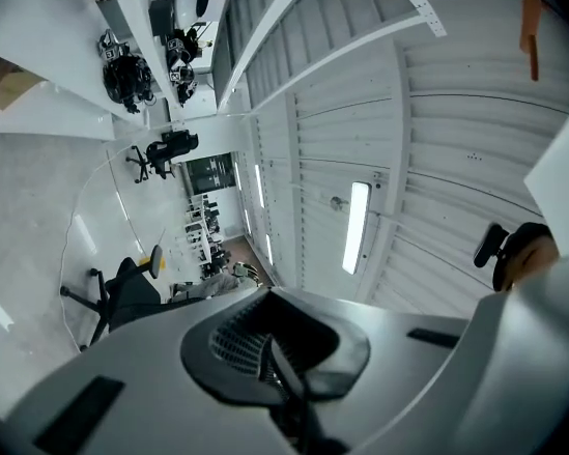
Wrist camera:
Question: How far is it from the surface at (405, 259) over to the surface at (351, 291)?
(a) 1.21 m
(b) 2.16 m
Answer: a

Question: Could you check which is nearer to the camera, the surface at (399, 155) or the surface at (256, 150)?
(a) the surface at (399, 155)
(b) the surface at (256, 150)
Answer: a

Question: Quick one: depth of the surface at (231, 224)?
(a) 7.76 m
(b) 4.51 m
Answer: b

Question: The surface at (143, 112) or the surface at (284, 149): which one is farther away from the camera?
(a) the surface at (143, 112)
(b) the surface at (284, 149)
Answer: b

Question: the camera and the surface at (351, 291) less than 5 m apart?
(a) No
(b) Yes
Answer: b

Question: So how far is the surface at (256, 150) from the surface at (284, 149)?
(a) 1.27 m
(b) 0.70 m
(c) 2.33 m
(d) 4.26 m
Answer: a

